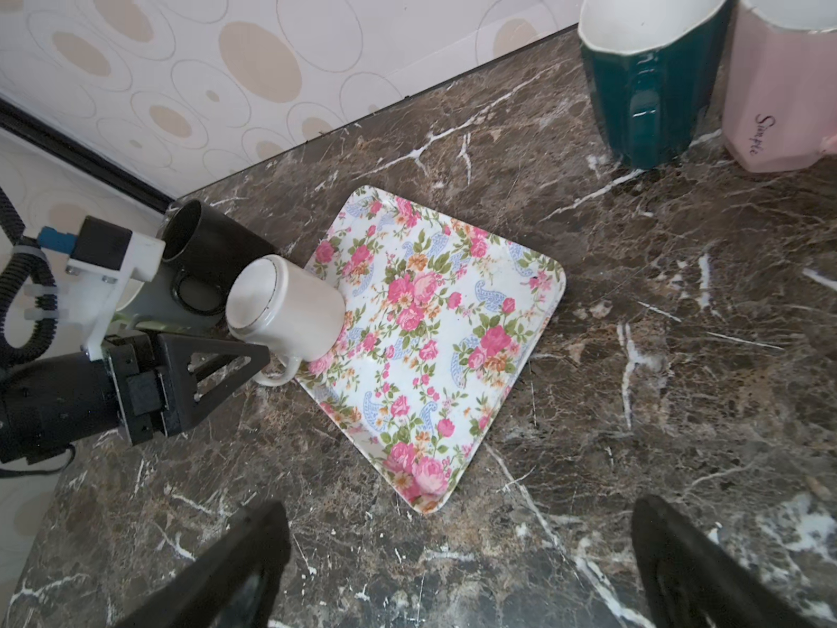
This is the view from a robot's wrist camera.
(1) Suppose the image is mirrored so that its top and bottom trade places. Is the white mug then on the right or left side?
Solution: left
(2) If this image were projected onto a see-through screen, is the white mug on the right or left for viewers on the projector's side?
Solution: left
